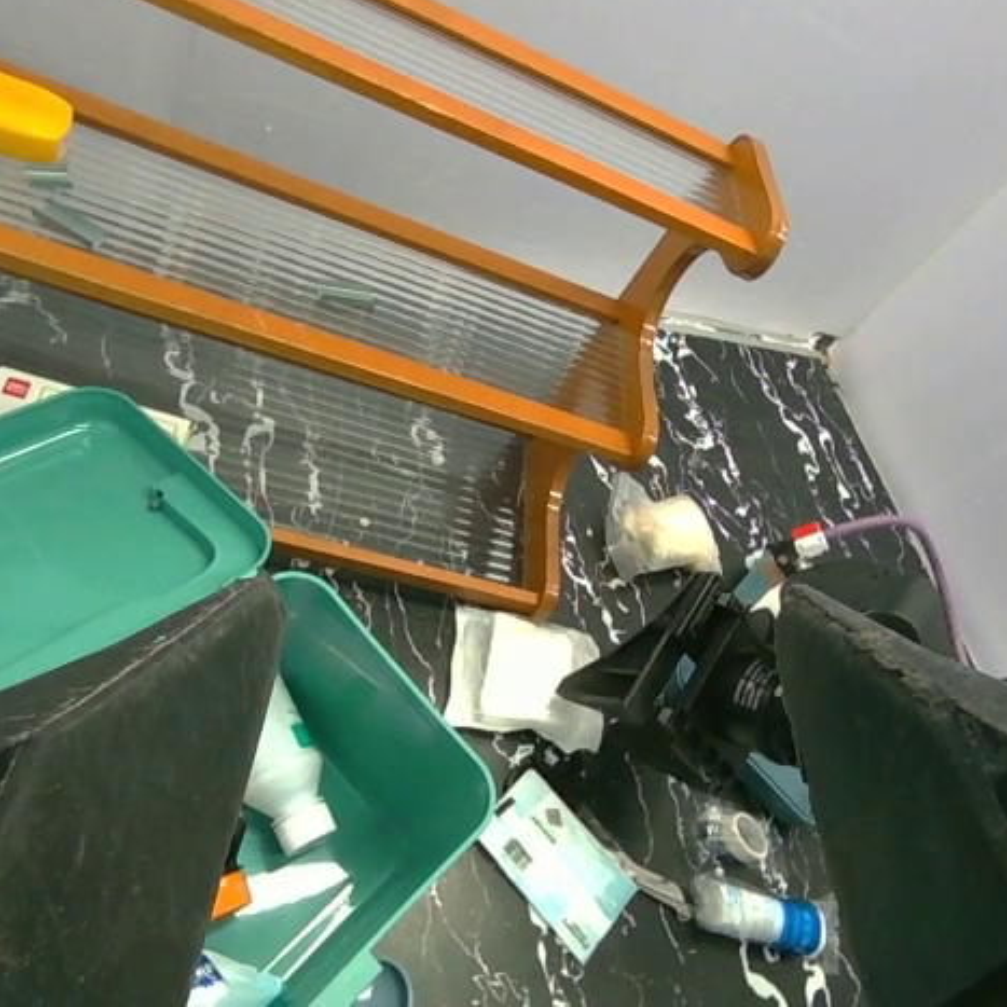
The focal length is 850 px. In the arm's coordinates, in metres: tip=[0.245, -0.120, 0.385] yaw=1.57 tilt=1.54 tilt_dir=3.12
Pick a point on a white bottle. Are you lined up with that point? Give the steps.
White bottle: pixel (283, 781)
Where the gripper would land, going straight down: (190, 946)
Offset right in the picture ≈ 0.022 m
Offset up in the picture ≈ 0.072 m
Picture right, in the arm's axes = (cos(yaw), sin(yaw)) = (cos(1.57), sin(1.57)) = (0.001, 1.000)
Picture up, in the arm's axes = (-sin(yaw), cos(yaw)) = (-1.000, 0.001)
Move = offset right × picture right + offset up × picture up = 0.022 × (0.001, 1.000) + 0.072 × (-1.000, 0.001) = (-0.072, 0.022) m
Goal = tip + move = (0.245, -0.120) + (-0.072, 0.022) = (0.173, -0.098) m
Length of the move = √((-0.072)² + 0.022²) = 0.075 m
Lined up (within 0.02 m)? 0.075 ≥ 0.02, so no
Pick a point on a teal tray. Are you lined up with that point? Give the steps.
Teal tray: pixel (39, 533)
Where the gripper would land, going straight down: (190, 946)
Offset right in the picture ≈ -0.124 m
Offset up in the picture ≈ 0.162 m
Picture right, in the arm's axes = (cos(yaw), sin(yaw)) = (cos(1.57), sin(1.57)) = (0.001, 1.000)
Picture up, in the arm's axes = (-sin(yaw), cos(yaw)) = (-1.000, 0.001)
Move = offset right × picture right + offset up × picture up = -0.124 × (0.001, 1.000) + 0.162 × (-1.000, 0.001) = (-0.162, -0.124) m
Goal = tip + move = (0.245, -0.120) + (-0.162, -0.124) = (0.083, -0.244) m
Length of the move = √((-0.162)² + (-0.124)²) = 0.204 m
Lined up (within 0.02 m)? 0.204 ≥ 0.02, so no
